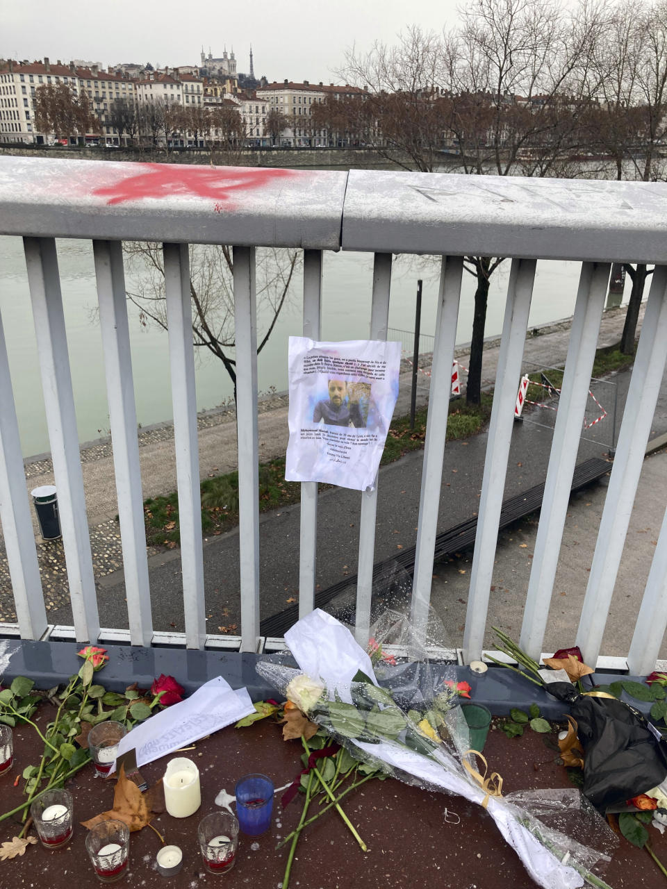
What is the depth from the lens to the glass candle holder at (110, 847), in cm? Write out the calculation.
Opposite edges: (107, 820), (107, 883)
Actual span across the view ≈ 13.4 cm
Apparent span = 883 - 820 = 63 px
Focal length ≈ 650 px
Depth = focal length · actual span / apparent span = 650 · 13.4 / 63 = 138.3 cm
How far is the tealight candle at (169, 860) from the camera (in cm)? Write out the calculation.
Opposite edges: (168, 845), (168, 877)
Actual span across the view ≈ 7.0 cm
Apparent span = 877 - 845 = 32 px
Depth = focal length · actual span / apparent span = 650 · 7.0 / 32 = 142.2 cm
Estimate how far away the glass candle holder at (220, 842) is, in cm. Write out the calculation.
Opposite edges: (218, 811), (218, 873)
Actual span across the view ≈ 13.6 cm
Apparent span = 873 - 811 = 62 px
Depth = focal length · actual span / apparent span = 650 · 13.6 / 62 = 142.6 cm
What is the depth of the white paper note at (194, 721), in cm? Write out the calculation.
Opposite edges: (117, 754), (246, 689)
Actual span across the view ≈ 39.0 cm
Apparent span = √((246 - 117)² + (754 - 689)²) = 144 px
Depth = focal length · actual span / apparent span = 650 · 39.0 / 144 = 176.0 cm
